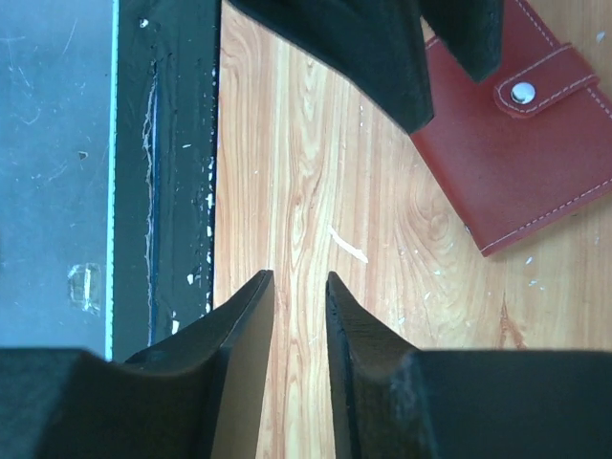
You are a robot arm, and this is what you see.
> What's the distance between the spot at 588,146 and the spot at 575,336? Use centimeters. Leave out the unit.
8.7
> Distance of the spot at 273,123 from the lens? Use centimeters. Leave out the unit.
28.2
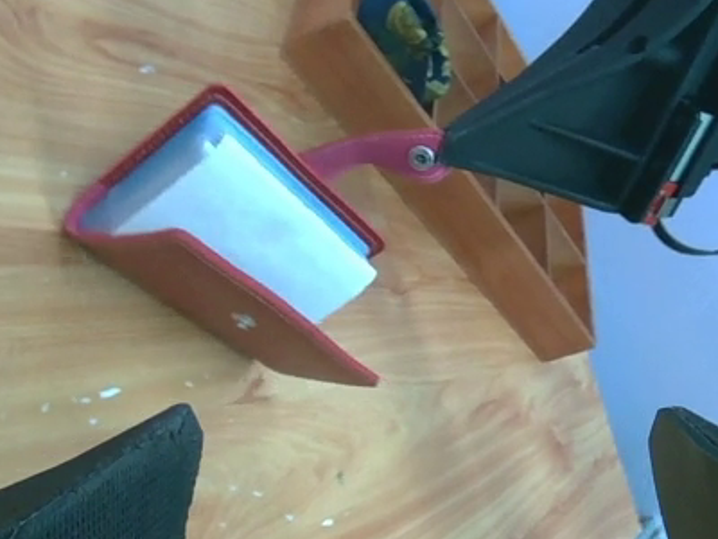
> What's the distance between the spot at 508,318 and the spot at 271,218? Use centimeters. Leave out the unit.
36.5
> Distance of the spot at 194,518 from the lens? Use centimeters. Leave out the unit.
29.2
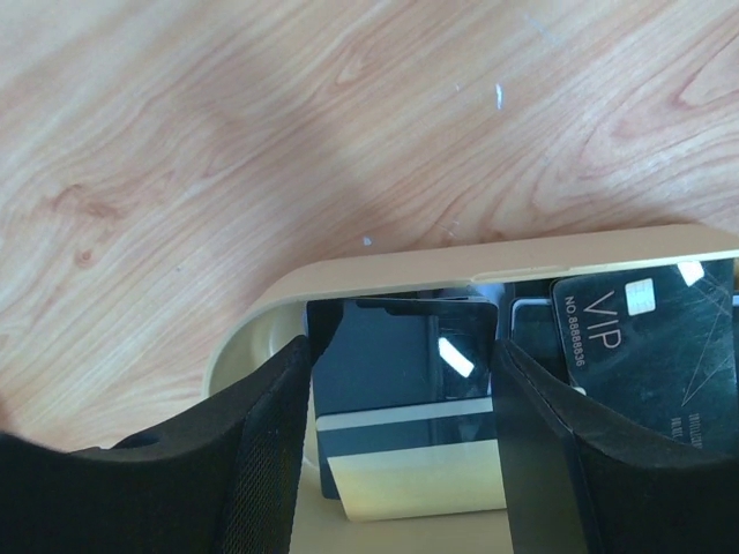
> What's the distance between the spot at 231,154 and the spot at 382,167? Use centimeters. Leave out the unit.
5.1
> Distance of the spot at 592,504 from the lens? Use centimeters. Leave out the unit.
6.5
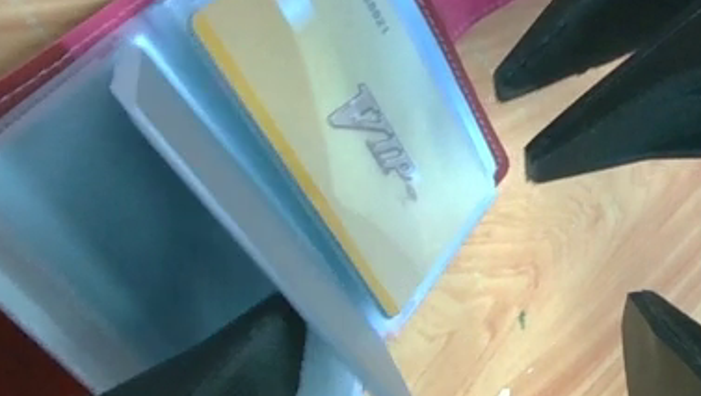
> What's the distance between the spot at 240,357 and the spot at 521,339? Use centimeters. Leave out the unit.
16.4
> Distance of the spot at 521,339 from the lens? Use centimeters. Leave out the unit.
25.6
